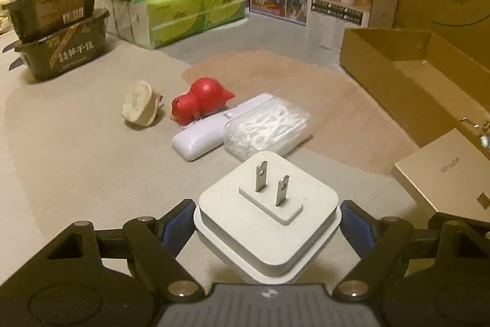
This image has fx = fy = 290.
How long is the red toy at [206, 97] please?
2.6 inches
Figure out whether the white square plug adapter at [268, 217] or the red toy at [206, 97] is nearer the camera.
the white square plug adapter
